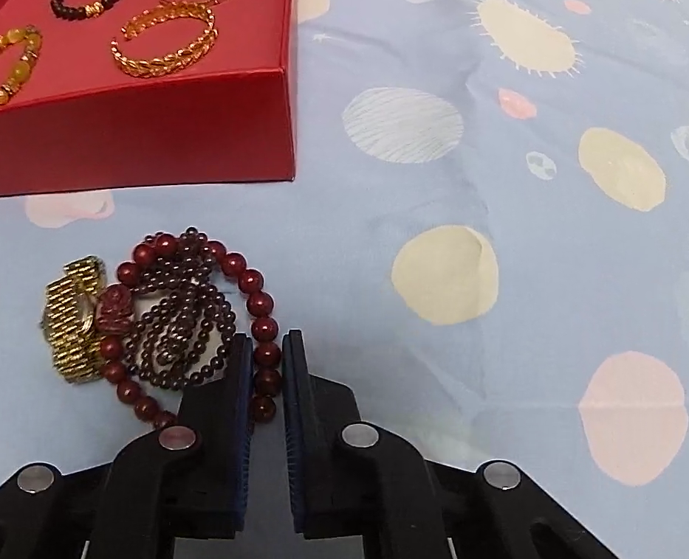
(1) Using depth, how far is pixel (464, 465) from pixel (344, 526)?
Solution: Approximately 2.3 inches.
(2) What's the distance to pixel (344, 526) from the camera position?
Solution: Approximately 2.8 inches.
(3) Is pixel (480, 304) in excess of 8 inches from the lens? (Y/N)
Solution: N.
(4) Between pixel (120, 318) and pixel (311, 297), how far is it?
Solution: Approximately 2.3 inches.
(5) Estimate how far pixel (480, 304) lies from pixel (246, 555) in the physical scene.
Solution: Approximately 4.0 inches.
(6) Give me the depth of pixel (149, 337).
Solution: Approximately 5.0 inches.
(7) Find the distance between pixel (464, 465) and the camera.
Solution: Approximately 4.7 inches.
